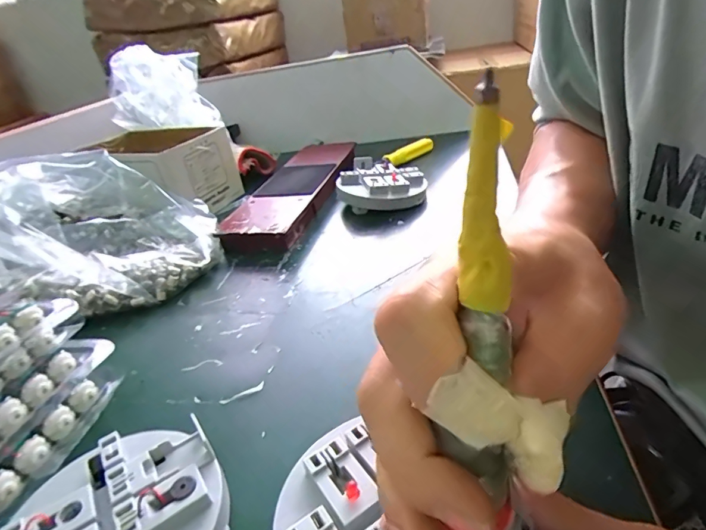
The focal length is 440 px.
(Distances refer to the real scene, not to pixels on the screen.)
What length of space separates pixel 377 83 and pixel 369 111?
59 mm

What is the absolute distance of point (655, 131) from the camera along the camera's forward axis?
213 mm

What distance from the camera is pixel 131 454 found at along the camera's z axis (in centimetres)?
22.7

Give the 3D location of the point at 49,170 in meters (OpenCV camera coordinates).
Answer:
(-0.311, -0.096, 0.450)

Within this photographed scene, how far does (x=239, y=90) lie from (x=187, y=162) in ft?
0.92

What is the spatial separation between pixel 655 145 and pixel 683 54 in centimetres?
4.2

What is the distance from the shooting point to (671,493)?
8.86 inches

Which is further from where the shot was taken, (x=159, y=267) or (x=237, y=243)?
(x=237, y=243)

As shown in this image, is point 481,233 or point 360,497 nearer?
point 481,233

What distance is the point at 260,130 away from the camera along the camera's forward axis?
0.81m

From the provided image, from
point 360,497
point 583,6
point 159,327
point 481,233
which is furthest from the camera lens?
point 159,327

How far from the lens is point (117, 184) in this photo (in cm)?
48.7

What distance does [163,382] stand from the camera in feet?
0.99

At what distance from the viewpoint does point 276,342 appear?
0.32 metres

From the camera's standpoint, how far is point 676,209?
0.22 m

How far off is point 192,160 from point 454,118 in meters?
0.40

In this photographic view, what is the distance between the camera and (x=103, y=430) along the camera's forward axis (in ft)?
0.86

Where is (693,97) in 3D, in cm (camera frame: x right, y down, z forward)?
(14.7, -7.2, 19.0)

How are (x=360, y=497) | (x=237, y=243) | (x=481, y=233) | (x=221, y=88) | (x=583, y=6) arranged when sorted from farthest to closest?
(x=221, y=88)
(x=237, y=243)
(x=583, y=6)
(x=360, y=497)
(x=481, y=233)

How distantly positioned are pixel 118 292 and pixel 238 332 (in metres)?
0.12

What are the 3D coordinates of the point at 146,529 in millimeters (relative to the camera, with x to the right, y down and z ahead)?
(-90, 115, 192)

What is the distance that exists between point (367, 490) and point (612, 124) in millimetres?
231

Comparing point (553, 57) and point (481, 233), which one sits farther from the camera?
point (553, 57)
